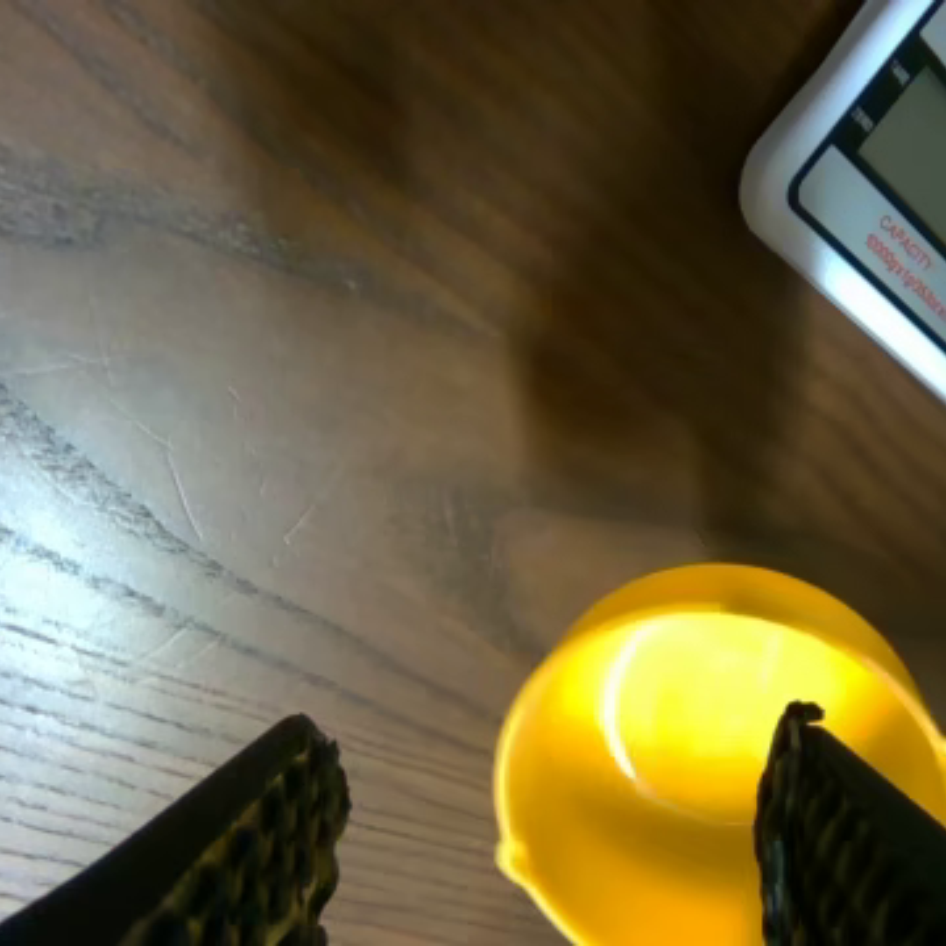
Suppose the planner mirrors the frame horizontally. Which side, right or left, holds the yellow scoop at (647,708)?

Left.

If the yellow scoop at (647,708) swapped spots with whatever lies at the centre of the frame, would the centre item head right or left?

Right.

